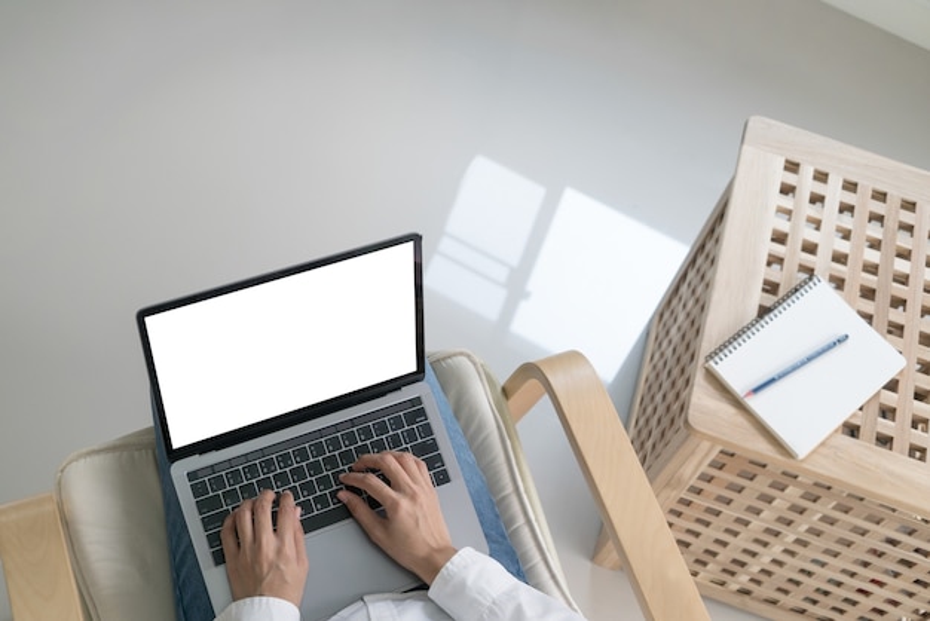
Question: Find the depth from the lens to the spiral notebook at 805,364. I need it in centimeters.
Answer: Its depth is about 173.5 cm.

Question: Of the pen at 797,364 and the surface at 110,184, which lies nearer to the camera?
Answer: It looks like the pen at 797,364 is nearer.

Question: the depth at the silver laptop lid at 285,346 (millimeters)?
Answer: The camera is 1655 mm from the silver laptop lid at 285,346.

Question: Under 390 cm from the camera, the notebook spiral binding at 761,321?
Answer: Yes

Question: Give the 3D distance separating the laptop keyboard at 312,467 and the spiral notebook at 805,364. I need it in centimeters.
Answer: It's about 55.9 cm.

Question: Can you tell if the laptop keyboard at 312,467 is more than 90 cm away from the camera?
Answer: Yes

